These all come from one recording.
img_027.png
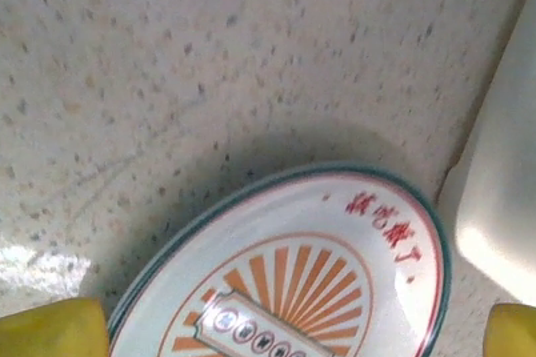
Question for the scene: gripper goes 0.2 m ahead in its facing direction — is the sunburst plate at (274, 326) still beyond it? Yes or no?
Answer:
no
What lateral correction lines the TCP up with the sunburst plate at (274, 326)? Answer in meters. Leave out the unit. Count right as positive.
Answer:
-0.01
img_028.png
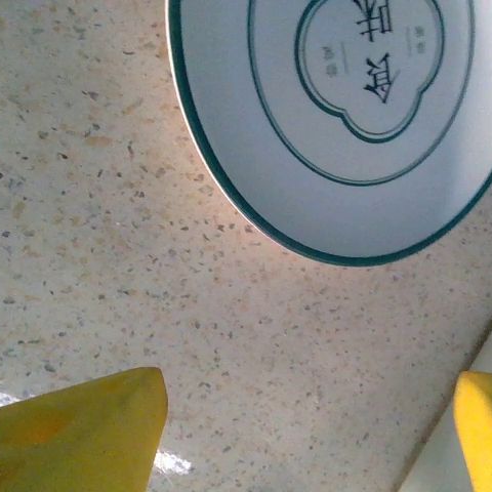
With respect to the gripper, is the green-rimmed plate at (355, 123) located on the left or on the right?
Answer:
right
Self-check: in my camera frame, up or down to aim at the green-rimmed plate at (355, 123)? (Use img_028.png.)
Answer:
up
